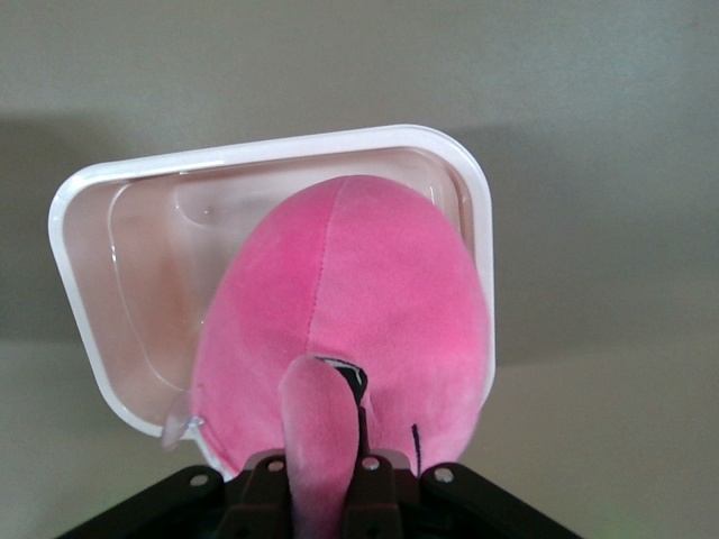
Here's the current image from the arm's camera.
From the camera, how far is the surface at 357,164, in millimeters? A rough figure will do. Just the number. 403
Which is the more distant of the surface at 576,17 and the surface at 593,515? surface at 593,515
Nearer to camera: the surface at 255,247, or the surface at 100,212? surface at 255,247
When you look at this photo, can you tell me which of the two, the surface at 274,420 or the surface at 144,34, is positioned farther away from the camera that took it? surface at 144,34
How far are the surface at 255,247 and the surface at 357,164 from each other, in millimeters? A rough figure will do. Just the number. 224
